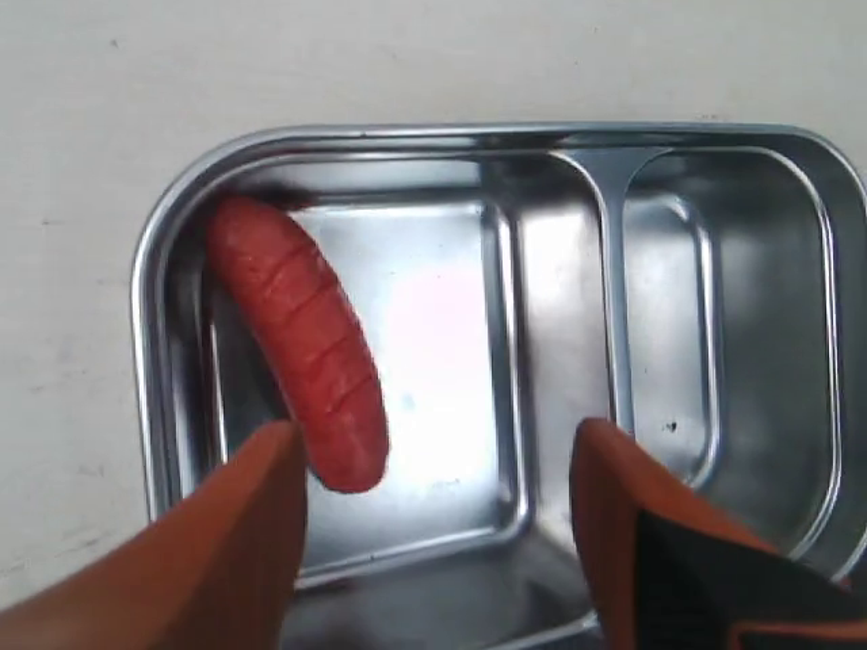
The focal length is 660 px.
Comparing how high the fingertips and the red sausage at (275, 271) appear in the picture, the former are lower.
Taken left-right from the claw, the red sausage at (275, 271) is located 4cm to the left.
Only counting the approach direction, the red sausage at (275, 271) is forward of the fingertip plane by 7cm.
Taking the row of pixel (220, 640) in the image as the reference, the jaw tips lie above it.
